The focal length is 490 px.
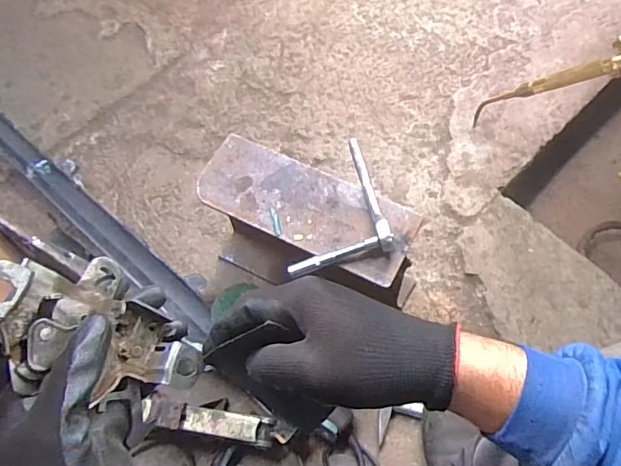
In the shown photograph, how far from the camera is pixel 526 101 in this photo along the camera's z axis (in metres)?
1.06

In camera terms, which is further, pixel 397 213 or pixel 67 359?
pixel 397 213

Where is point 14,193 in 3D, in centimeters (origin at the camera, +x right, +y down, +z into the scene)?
(-62.8, -8.4, 106.7)

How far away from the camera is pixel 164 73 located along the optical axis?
1170mm

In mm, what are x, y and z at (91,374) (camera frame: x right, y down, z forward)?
(-127, 82, 289)

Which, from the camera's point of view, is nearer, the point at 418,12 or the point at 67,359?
the point at 67,359

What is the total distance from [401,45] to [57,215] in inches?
33.34

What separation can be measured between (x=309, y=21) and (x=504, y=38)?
47.2 centimetres

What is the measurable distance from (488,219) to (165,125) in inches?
28.32

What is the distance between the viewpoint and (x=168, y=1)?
4.138 ft

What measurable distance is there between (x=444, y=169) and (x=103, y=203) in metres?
0.70

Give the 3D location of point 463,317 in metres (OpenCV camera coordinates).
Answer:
(0.280, 0.154, 0.884)

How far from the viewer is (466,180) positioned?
98.8 cm

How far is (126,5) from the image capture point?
126.2cm

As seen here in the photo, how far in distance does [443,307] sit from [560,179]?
48.5cm

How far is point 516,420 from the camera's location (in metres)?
0.29

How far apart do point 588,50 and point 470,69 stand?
288 millimetres

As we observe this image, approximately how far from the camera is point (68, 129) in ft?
3.65

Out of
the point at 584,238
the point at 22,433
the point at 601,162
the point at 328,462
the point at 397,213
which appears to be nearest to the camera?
the point at 22,433

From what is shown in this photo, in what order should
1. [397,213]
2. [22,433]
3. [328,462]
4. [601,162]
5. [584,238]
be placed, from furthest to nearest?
[601,162], [584,238], [328,462], [397,213], [22,433]

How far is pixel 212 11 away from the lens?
1.24 m

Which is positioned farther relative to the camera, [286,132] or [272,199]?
[286,132]

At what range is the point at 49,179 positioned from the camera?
3.429 ft
